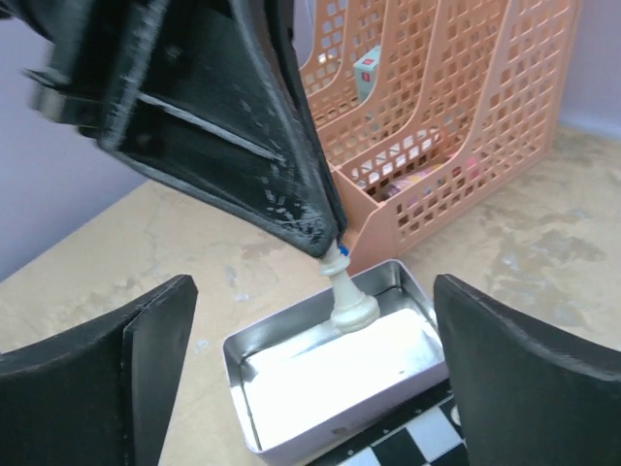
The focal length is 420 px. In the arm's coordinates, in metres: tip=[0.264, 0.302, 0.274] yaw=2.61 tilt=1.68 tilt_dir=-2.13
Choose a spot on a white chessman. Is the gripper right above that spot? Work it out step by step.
White chessman: at (347, 296)
Where the gripper would land: below the picture
Error right in the picture ≈ 0.010 m
Error up in the picture ≈ 0.003 m
Picture right, in the arm's axes = (cos(yaw), sin(yaw)) = (cos(2.61), sin(2.61)) = (-0.862, 0.507)
Picture up, in the arm's axes = (-sin(yaw), cos(yaw)) = (-0.507, -0.862)
Move = error right · picture right + error up · picture up = 0.010 · (-0.862, 0.507) + 0.003 · (-0.507, -0.862) = (-0.010, 0.002) m
Goal = tip + move = (0.264, 0.302) + (-0.010, 0.002) = (0.254, 0.304) m
Length of the move = √((-0.010)² + 0.002²) = 0.010 m
Lined up (within 0.02 m)? 0.010 < 0.02, so yes
